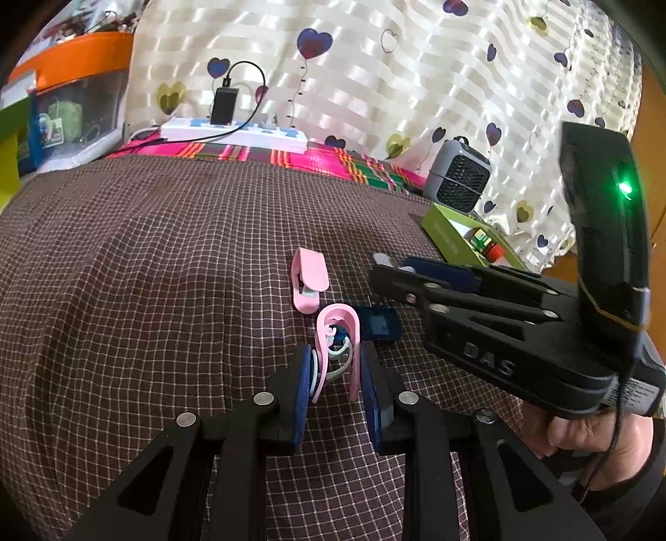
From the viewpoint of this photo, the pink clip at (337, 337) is 126 mm away.
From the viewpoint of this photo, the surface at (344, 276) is 199 mm away.
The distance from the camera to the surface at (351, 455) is 107 mm.
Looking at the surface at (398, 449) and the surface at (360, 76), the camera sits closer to the surface at (398, 449).
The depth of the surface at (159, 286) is 134 mm.
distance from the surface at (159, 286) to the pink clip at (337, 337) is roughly 114 mm
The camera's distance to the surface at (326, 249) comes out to 218 mm.
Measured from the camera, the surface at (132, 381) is 91 mm away.
